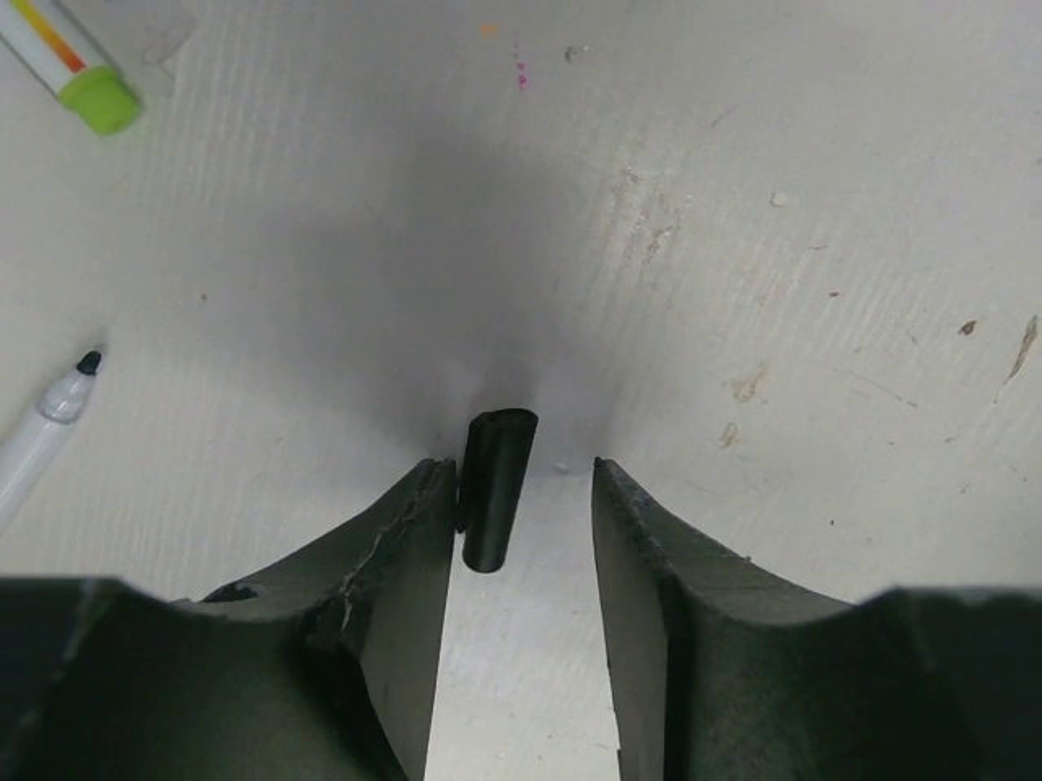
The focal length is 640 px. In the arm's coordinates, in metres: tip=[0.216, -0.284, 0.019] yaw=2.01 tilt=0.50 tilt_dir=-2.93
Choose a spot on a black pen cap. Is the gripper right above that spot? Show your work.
Black pen cap: at (497, 488)
Going straight down, the gripper lands at: (522, 474)
Error right in the image ≈ -0.006 m
Error up in the image ≈ -0.003 m
Image right, in the arm's axes = (cos(yaw), sin(yaw)) = (cos(2.01), sin(2.01)) = (-0.425, 0.905)
Image up, in the arm's axes = (-sin(yaw), cos(yaw)) = (-0.905, -0.425)
Move = error right · image right + error up · image up = -0.006 · (-0.425, 0.905) + (-0.003) · (-0.905, -0.425) = (0.005, -0.004) m
Goal = tip + move = (0.216, -0.284) + (0.005, -0.004) = (0.221, -0.288) m
Distance to move = √(0.005² + (-0.004)²) = 0.006 m
Lined up (within 0.02 m)? 0.006 < 0.02, so yes
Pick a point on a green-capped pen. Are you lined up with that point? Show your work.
Green-capped pen: at (74, 69)
Going straight down, the gripper lands at: (522, 474)
Error right in the image ≈ -0.077 m
Error up in the image ≈ 0.084 m
Image right, in the arm's axes = (cos(yaw), sin(yaw)) = (cos(2.01), sin(2.01)) = (-0.425, 0.905)
Image up, in the arm's axes = (-sin(yaw), cos(yaw)) = (-0.905, -0.425)
Move = error right · image right + error up · image up = -0.077 · (-0.425, 0.905) + 0.084 · (-0.905, -0.425) = (-0.043, -0.105) m
Goal = tip + move = (0.216, -0.284) + (-0.043, -0.105) = (0.173, -0.389) m
Distance to move = √((-0.043)² + (-0.105)²) = 0.113 m
Lined up (within 0.02 m)? 0.113 ≥ 0.02, so no
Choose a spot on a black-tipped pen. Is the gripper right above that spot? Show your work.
Black-tipped pen: at (41, 427)
Going straight down, the gripper lands at: (522, 474)
Error right in the image ≈ -0.103 m
Error up in the image ≈ 0.015 m
Image right, in the arm's axes = (cos(yaw), sin(yaw)) = (cos(2.01), sin(2.01)) = (-0.425, 0.905)
Image up, in the arm's axes = (-sin(yaw), cos(yaw)) = (-0.905, -0.425)
Move = error right · image right + error up · image up = -0.103 · (-0.425, 0.905) + 0.015 · (-0.905, -0.425) = (0.030, -0.100) m
Goal = tip + move = (0.216, -0.284) + (0.030, -0.100) = (0.246, -0.384) m
Distance to move = √(0.030² + (-0.100)²) = 0.104 m
Lined up (within 0.02 m)? 0.104 ≥ 0.02, so no
